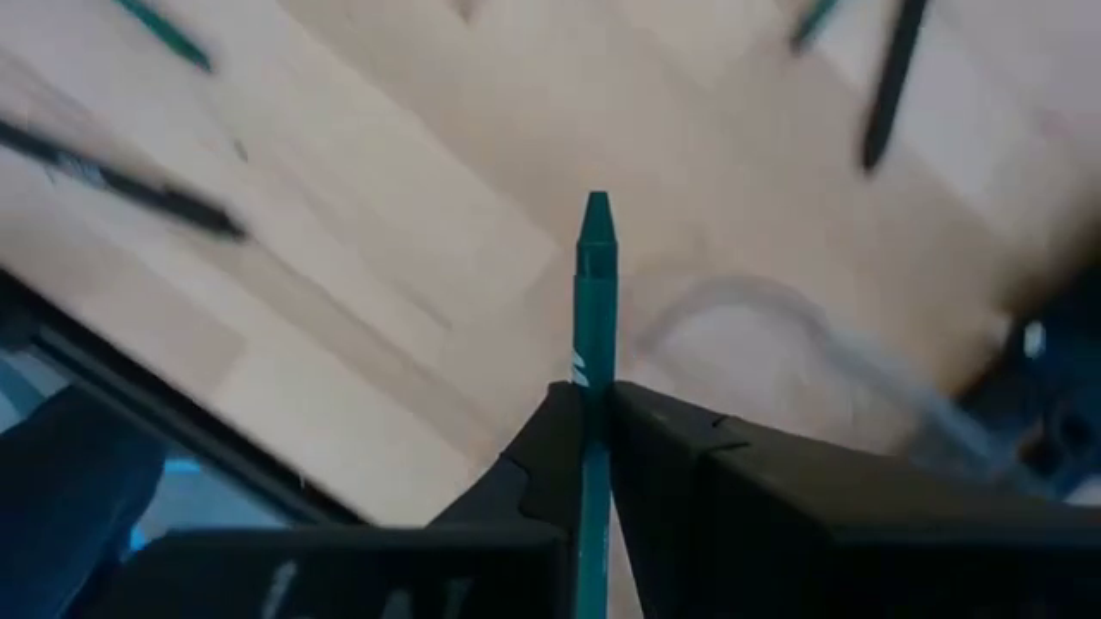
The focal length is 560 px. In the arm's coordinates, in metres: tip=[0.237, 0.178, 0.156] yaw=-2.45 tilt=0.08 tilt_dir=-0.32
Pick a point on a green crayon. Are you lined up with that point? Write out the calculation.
Green crayon: pixel (594, 327)
Spot straight below the gripper: (585, 247)
Gap right in the image ≈ -0.002 m
Gap up in the image ≈ 0.018 m, after correcting for the viewing angle (in raw pixels, the point is below the landing spot)
Image right, in the arm's axes = (cos(yaw), sin(yaw)) = (cos(-2.45), sin(-2.45)) = (-0.770, -0.638)
Image up, in the arm's axes = (-sin(yaw), cos(yaw)) = (0.638, -0.770)
Move = gap right × image right + gap up × image up = -0.002 × (-0.770, -0.638) + 0.018 × (0.638, -0.770) = (0.013, -0.013) m
Target = tip + move = (0.237, 0.178) + (0.013, -0.013) = (0.250, 0.165) m
Distance to move = √(0.013² + (-0.013)²) = 0.018 m
Lined up (within 0.02 m)? 0.018 < 0.02, so yes
